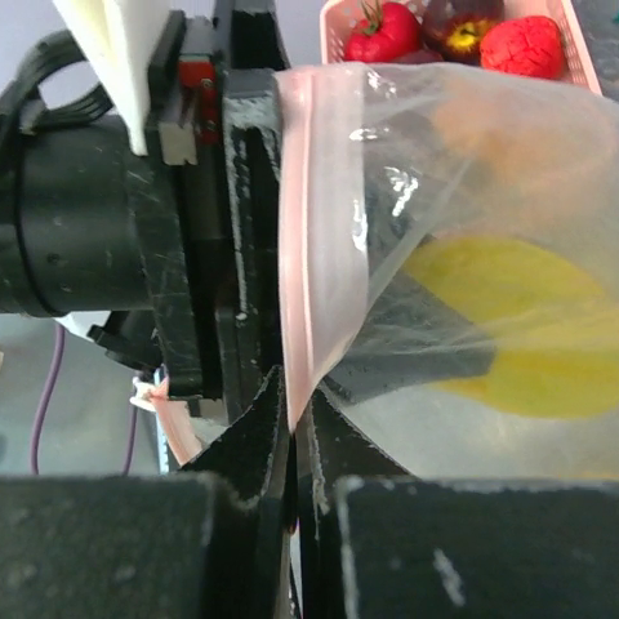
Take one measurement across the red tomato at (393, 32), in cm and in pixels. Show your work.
Actual span: about 6.5 cm
Edge pixels: (353, 32), (419, 32)
Span in pixels = 419 - 353 = 66 px
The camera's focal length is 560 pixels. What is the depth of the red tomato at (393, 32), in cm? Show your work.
Depth = focal length * actual span / span in pixels = 560 * 6.5 / 66 = 55.2 cm
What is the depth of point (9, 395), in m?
0.750
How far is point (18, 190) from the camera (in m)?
0.138
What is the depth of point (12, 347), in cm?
78.7
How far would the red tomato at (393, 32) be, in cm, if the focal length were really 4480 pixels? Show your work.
Depth = focal length * actual span / span in pixels = 4480 * 6.5 / 66 = 441.2 cm
